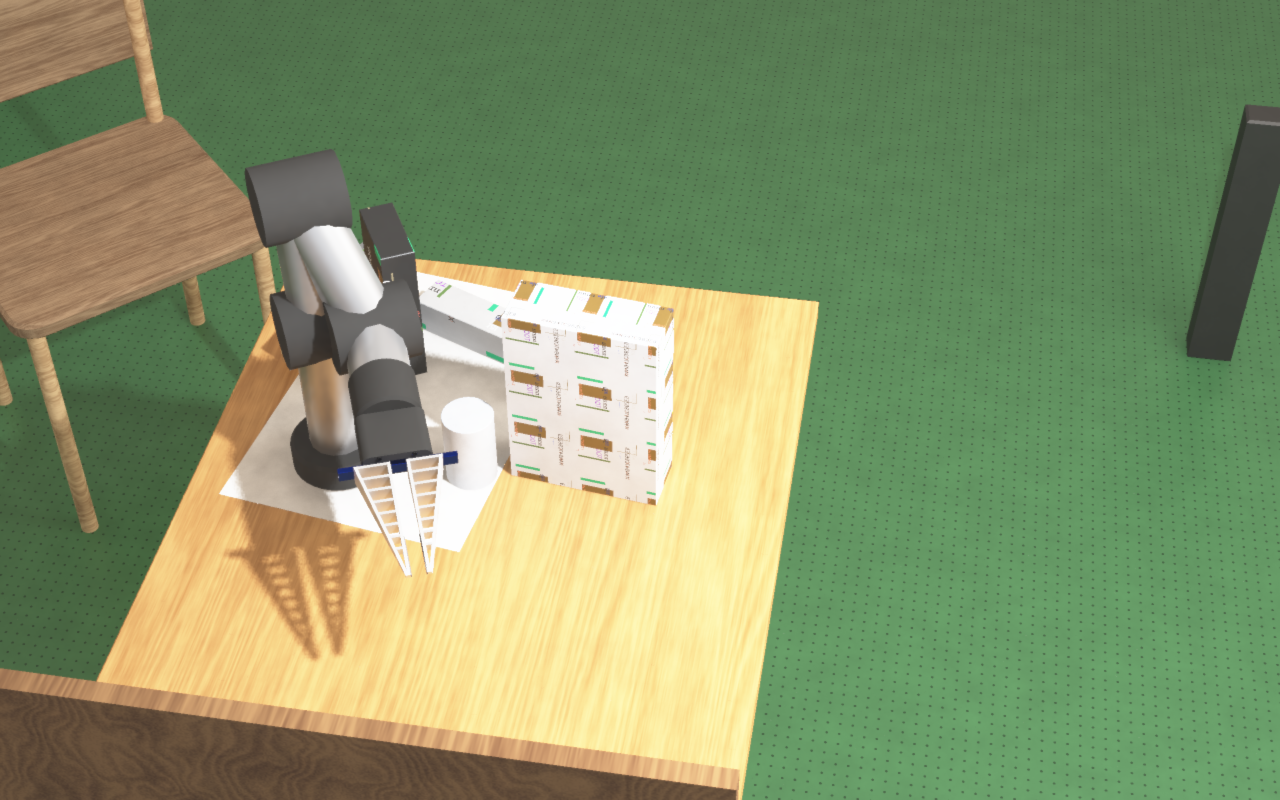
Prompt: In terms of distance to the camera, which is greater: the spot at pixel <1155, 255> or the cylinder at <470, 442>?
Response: the spot at pixel <1155, 255>

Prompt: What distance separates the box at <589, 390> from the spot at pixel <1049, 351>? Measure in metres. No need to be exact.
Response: 1.8 m

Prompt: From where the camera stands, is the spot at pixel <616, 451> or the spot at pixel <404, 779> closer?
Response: the spot at pixel <404, 779>

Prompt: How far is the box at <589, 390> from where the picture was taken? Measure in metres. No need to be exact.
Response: 2.0 m

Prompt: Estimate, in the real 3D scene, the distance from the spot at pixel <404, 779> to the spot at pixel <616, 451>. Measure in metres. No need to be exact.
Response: 0.5 m

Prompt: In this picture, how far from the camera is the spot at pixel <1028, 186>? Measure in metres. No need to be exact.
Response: 4.0 m

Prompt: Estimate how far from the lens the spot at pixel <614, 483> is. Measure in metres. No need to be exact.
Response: 2.1 m

